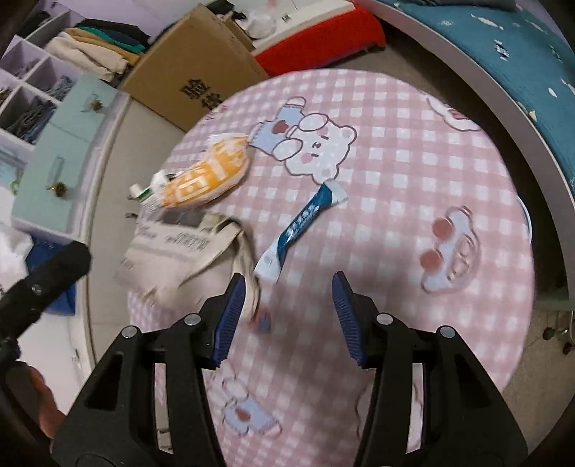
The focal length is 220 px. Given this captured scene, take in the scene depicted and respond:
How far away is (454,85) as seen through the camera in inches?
29.76

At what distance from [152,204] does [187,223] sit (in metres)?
0.115

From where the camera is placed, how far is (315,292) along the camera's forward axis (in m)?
0.173

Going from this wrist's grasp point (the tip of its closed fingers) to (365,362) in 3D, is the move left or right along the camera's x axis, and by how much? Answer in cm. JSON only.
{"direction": "right", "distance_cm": 2.5}

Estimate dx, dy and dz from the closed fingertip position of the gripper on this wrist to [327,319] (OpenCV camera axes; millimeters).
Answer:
(29, 41, 33)

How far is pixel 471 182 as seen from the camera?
5.13 inches

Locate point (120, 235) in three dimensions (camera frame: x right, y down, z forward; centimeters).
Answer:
(-51.8, 4.3, 54.0)

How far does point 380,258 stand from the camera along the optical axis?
6.12 inches

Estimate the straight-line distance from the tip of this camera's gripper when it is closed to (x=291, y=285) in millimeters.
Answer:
58

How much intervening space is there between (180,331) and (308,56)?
1391 millimetres

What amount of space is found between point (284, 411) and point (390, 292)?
0.148 m

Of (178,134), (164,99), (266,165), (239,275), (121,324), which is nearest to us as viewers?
(239,275)

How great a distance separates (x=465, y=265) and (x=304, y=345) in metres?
0.142

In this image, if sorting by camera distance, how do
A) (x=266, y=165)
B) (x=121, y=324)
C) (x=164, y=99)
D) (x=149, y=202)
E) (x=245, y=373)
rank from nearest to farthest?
(x=245, y=373), (x=266, y=165), (x=149, y=202), (x=121, y=324), (x=164, y=99)

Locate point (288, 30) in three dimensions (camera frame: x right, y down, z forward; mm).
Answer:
(-1, -1056, 890)

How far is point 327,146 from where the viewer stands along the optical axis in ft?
0.664

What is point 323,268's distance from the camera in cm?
17.5

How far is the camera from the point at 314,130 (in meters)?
0.214

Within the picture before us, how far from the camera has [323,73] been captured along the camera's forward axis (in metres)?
0.231

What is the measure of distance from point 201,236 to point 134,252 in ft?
0.247

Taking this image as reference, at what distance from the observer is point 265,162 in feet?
0.767

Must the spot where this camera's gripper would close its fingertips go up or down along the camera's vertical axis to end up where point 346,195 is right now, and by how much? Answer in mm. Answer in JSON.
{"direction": "up", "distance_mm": 58}

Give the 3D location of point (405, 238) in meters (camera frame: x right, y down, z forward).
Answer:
(0.088, 0.013, 0.150)

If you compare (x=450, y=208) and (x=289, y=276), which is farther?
(x=289, y=276)

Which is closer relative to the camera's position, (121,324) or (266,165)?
(266,165)

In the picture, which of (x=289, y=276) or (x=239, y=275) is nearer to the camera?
(x=239, y=275)

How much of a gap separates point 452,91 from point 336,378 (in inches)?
51.10
